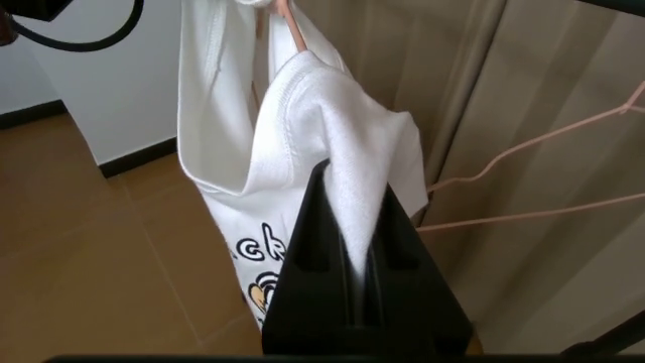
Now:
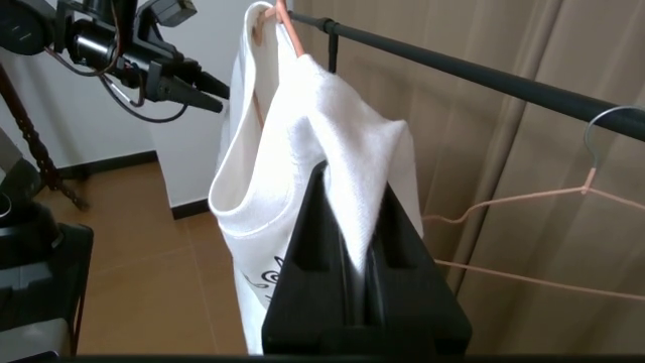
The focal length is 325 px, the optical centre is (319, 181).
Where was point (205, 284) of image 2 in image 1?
[157, 244]
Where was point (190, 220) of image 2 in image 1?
[126, 176]
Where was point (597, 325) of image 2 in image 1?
[556, 232]
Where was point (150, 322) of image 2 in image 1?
[103, 294]
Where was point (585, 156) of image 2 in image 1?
[563, 67]
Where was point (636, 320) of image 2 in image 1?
[593, 223]
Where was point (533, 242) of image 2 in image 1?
[501, 161]
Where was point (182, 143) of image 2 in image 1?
[95, 87]
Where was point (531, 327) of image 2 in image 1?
[494, 240]
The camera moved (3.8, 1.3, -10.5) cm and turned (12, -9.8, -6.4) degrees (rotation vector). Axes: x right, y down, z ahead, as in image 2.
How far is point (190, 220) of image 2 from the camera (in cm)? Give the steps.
In image 1: (126, 176)
Lens distortion: small
Corrected for the turn = (126, 176) rotated by (-12, 9.8, 6.4) degrees = (191, 225)
Shift in y = 225 − 220 = 5 px, too small to triangulate
Depth ≈ 182.1 cm
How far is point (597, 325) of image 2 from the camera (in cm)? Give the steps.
In image 1: (556, 232)
Lens distortion: small
Corrected for the turn = (556, 232) rotated by (-12, 9.8, 6.4) degrees = (664, 358)
Shift in x = 664 − 597 = 67 px
Pixels from centre = 664 − 319 = 345 px
Depth = (focal length × move right − pixels from centre × move ahead) / shift = (325 × 3.8 − 345 × (-10.5)) / 67 = (1235 − (-3622.5)) / 67 = 4857.5 / 67 = 72.5 cm
